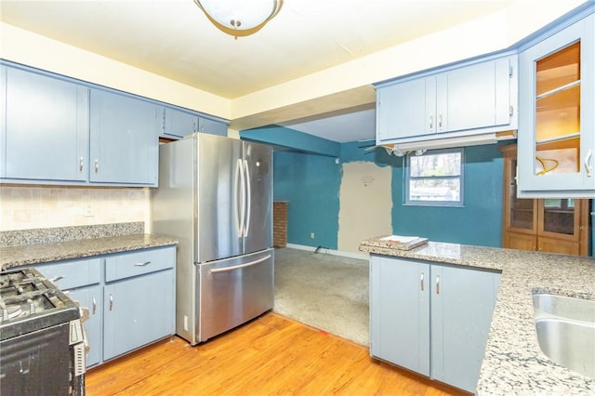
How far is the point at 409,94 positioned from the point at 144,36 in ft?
6.24

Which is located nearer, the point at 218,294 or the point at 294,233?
the point at 218,294

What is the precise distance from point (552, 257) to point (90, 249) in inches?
119

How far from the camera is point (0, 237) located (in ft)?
6.53

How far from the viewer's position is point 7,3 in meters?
1.60

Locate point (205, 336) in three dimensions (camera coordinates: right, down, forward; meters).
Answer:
(-0.77, 1.16, 2.36)

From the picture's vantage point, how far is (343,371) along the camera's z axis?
2.04 metres

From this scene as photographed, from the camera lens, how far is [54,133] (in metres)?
2.01

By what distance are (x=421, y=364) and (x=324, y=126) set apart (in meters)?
3.37

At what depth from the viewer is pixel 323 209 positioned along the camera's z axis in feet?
19.9

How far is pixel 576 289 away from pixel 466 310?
0.65 metres

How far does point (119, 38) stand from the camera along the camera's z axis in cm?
196

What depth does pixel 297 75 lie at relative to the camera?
98.9 inches

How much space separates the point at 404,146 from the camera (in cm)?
215

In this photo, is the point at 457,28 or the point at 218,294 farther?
the point at 218,294

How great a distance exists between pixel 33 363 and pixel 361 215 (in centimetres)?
499

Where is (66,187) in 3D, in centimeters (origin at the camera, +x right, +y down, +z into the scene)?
(-191, -9, 232)

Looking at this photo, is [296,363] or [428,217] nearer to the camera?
[296,363]

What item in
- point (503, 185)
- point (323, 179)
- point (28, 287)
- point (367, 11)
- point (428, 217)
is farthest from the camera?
point (323, 179)

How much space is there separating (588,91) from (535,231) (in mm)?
2440

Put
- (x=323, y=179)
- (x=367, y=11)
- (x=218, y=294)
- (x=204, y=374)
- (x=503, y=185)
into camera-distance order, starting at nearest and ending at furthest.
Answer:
(x=367, y=11) → (x=204, y=374) → (x=218, y=294) → (x=503, y=185) → (x=323, y=179)

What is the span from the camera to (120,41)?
200cm

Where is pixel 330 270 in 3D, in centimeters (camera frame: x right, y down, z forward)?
(55, 121, 471)
